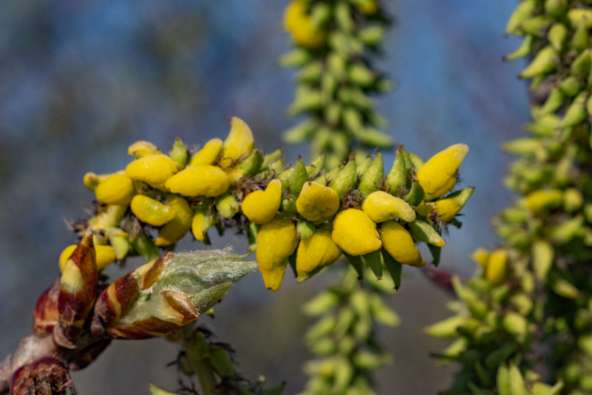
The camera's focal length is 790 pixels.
Could you work out the distance between the reddish bud scale at column 77, row 289 and the yellow swollen gall on catkin at column 275, row 250?
18 mm
I'd like the distance from the camera to the cluster of yellow galls at column 270, row 206.
71 mm
Q: distance between the cluster of yellow galls at column 270, row 206 and the green pointed bract tip at column 201, row 276?
9 mm
how far away is the green pointed bract tip at column 201, row 276 from the camera in this shot
66 mm
What distance is there between the surface at column 251, row 178 and the surface at column 305, row 270?
11 mm
Quick one: depth of the reddish bud scale at column 77, row 289?
71 mm
What's the distance to the yellow swollen gall on catkin at column 275, row 250 from the camera position?
72 mm
Depth of the surface at column 305, row 270 from the viewer?
72 mm
